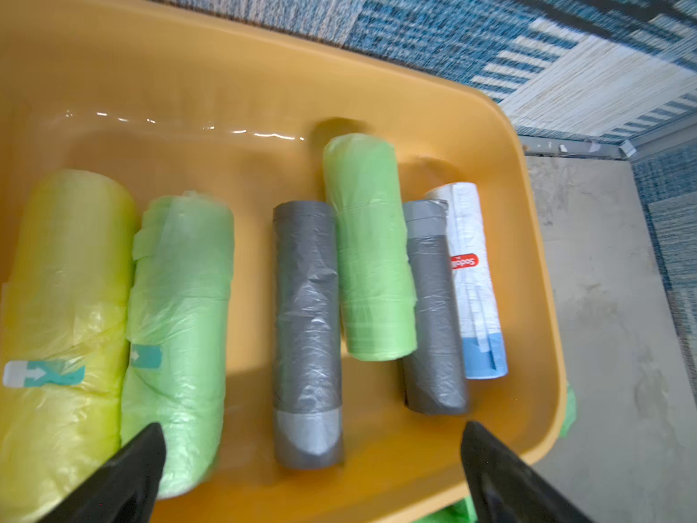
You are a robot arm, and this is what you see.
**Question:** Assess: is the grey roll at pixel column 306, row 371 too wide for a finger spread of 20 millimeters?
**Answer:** Yes.

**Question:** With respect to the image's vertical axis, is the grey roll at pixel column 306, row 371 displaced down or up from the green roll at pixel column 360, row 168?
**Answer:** Down.

